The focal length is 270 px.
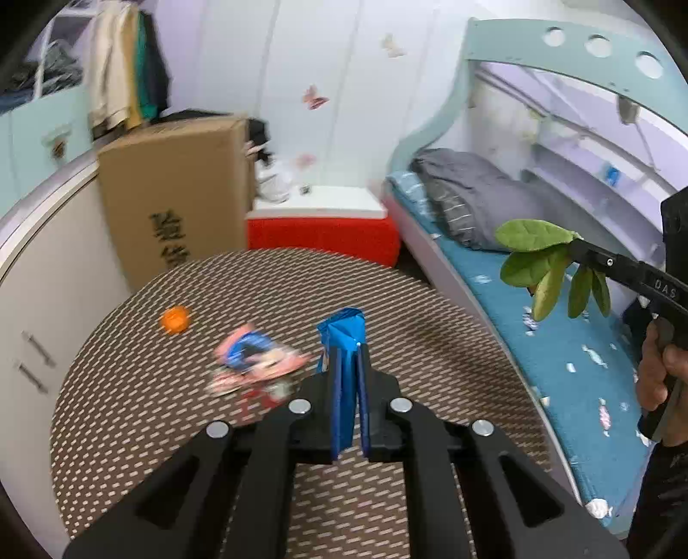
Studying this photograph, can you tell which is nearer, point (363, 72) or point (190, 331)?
point (190, 331)

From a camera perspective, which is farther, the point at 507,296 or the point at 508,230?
the point at 507,296

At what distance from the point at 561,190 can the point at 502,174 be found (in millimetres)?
520

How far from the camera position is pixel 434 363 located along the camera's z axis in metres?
0.28

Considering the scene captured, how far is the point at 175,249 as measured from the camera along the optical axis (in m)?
0.71

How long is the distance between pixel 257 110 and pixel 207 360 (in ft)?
4.24

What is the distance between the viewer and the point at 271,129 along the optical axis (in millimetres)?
1142

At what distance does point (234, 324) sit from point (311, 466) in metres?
0.17

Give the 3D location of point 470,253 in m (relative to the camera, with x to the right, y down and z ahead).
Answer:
(0.552, -0.152, 1.078)

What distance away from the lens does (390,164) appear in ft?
4.71

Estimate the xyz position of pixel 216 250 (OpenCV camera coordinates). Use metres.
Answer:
(-0.414, -0.119, 0.769)

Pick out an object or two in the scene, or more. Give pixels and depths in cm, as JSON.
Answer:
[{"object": "blue wrapper", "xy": [344, 340], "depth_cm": 11.9}, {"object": "red-and-blue packet", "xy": [254, 361], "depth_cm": 22.0}, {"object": "dotted table", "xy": [142, 430], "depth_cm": 16.2}]

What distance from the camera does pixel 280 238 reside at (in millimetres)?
1194

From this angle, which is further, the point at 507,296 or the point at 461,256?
the point at 461,256

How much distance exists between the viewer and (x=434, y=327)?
1.066 ft

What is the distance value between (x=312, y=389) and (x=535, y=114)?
7.477 feet

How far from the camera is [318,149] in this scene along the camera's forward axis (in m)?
1.29

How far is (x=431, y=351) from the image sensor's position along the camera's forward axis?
296 mm
